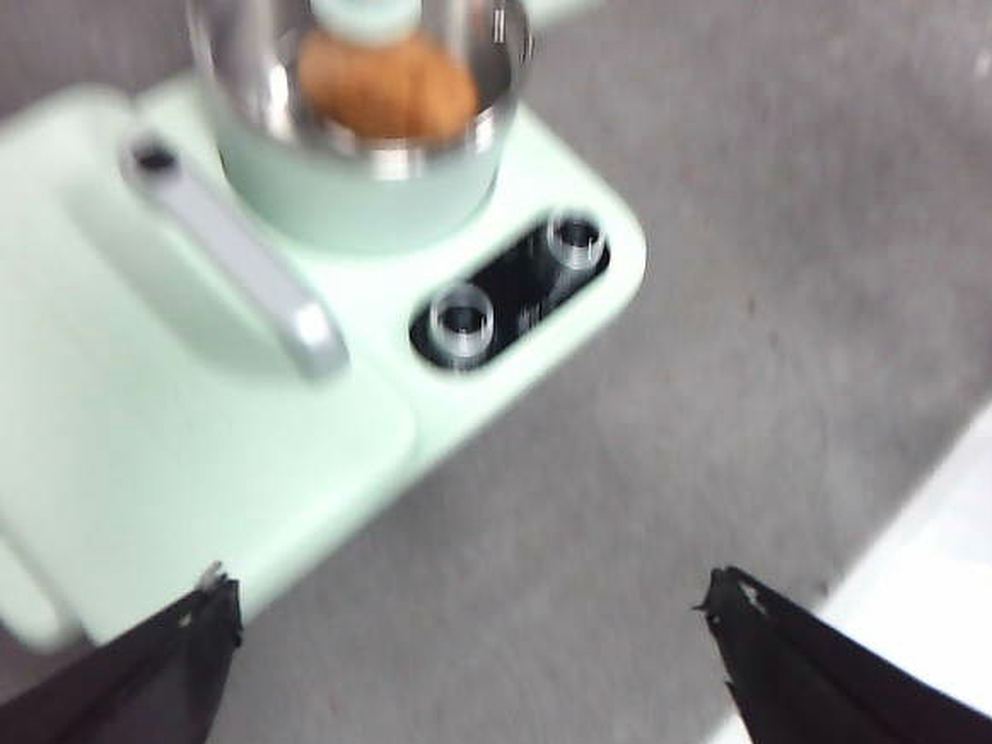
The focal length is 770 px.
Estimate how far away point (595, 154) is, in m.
0.533
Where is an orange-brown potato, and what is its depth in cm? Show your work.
Location: (393, 93)
Endpoints: (300, 84), (474, 87)
Size in the image = √((474 − 300)² + (87 − 84)²) = 174 px
True size ≈ 8.4 cm
Depth = focal length × true size / size in the image = 770 × 8.4 / 174 = 37.2 cm
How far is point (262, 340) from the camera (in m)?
0.354
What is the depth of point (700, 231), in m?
0.525
